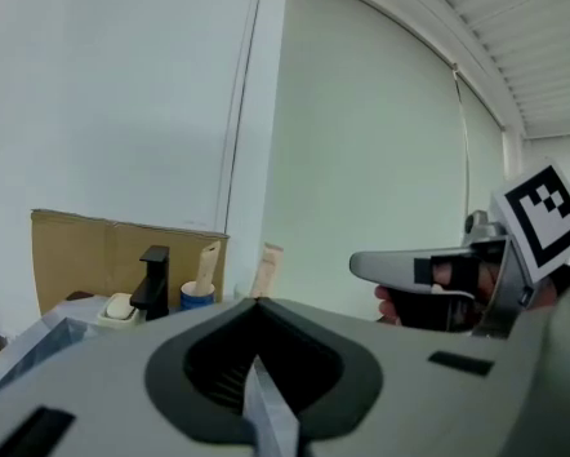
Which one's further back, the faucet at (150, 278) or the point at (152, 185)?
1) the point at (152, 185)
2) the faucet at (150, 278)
1) the point at (152, 185)
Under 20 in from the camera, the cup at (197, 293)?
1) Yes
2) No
1) Yes
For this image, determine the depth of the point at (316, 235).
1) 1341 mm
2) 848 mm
2) 848 mm
